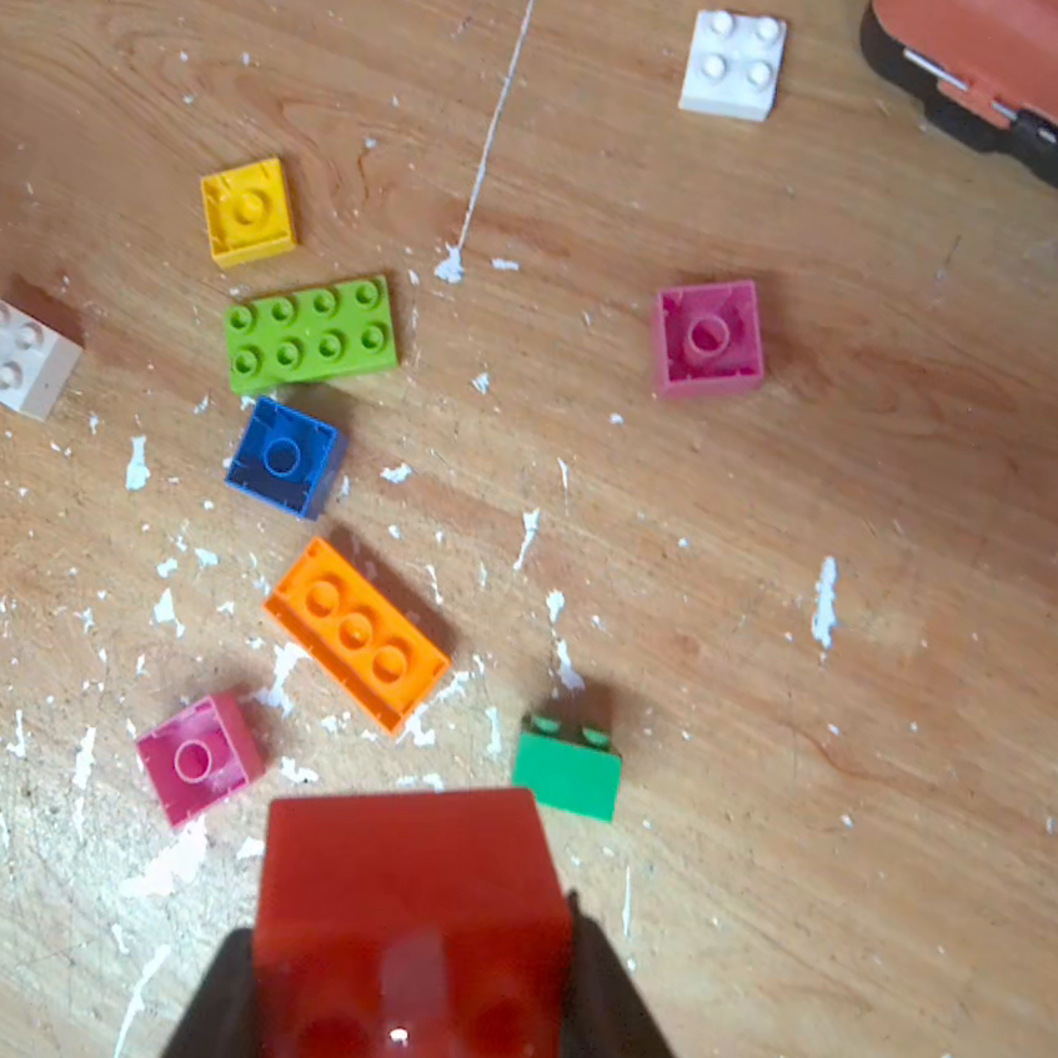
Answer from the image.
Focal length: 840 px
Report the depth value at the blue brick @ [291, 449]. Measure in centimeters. 30.4 centimeters
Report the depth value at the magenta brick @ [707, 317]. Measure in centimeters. 28.4 centimeters
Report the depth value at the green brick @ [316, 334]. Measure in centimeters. 31.4 centimeters
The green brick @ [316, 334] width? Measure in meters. 0.033 meters
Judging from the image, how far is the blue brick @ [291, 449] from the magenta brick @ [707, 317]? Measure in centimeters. 15.1 centimeters
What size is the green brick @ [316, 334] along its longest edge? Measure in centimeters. 6.2 centimeters
